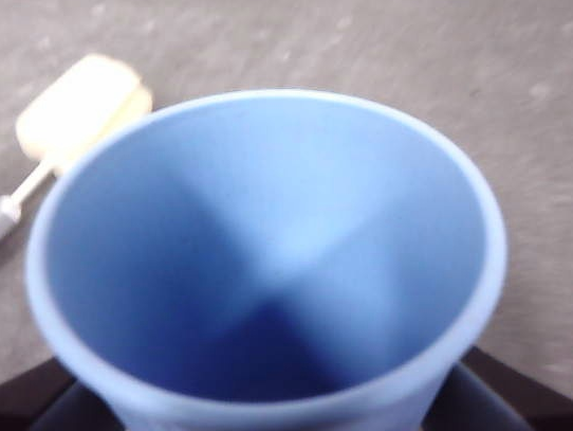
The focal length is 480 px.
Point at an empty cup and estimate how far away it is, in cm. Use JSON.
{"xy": [267, 269], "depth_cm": 13.5}
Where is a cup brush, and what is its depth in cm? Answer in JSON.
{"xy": [66, 131], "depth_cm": 27.3}
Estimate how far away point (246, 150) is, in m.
0.114
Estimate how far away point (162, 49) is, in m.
0.408
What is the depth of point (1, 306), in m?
0.244
